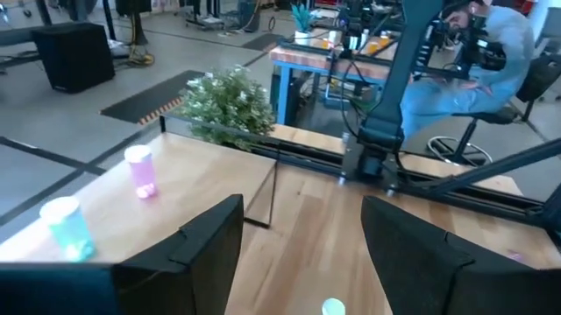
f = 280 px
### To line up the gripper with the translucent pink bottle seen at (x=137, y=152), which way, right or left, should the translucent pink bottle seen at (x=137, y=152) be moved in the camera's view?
right

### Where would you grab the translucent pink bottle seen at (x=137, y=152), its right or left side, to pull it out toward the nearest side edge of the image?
left

